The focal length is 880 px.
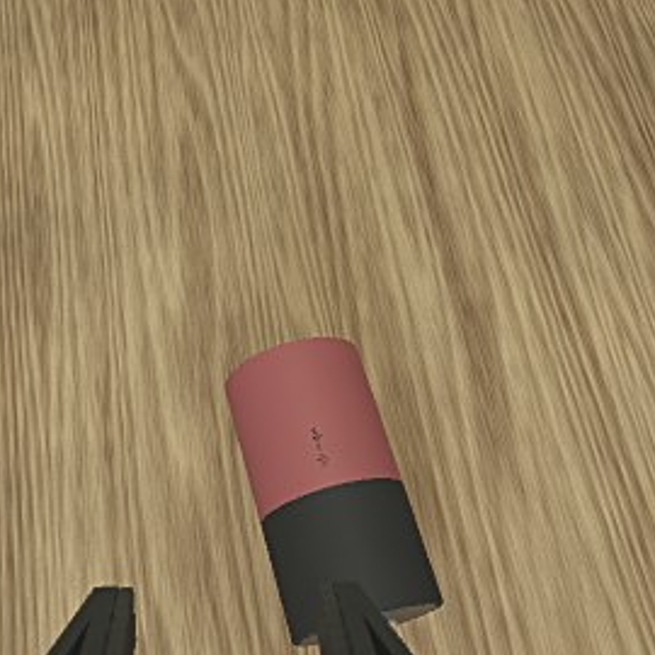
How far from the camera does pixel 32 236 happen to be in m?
0.243

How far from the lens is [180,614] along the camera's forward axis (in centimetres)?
19.8

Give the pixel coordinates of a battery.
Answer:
(328,483)

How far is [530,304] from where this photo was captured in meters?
0.240

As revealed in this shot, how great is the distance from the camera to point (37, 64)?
27.2 cm

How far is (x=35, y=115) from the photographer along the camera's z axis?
26.3cm
